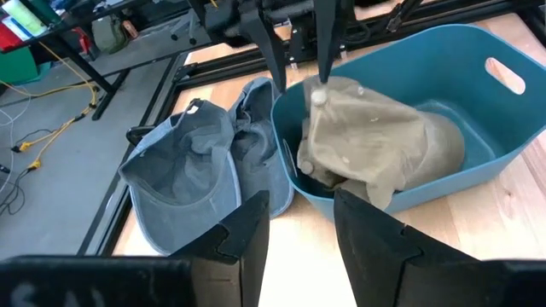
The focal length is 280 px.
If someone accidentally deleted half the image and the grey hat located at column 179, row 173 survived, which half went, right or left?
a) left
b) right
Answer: b
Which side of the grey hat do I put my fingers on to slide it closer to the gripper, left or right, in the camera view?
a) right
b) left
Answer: b
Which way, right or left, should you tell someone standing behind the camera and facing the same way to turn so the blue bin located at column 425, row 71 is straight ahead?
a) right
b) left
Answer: a
